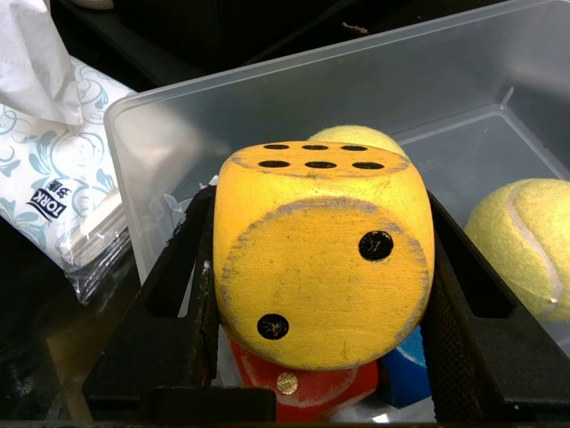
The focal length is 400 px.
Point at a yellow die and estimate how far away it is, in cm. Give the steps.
Location: (323, 227)
Opposite edges: (214, 255), (433, 255)
Size in the image = 433 - 214 = 219 px
Real size: about 4.9 cm
Distance from the camera = focal length * real size / size in the image = 400 * 4.9 / 219 = 8.9 cm
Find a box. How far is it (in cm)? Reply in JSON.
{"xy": [516, 88], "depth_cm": 23.3}
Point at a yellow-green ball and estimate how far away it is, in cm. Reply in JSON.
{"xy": [546, 229], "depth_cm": 14.9}
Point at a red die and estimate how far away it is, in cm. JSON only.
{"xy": [312, 392], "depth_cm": 13.3}
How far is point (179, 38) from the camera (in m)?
0.270
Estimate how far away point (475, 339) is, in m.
0.078
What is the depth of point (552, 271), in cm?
14.8
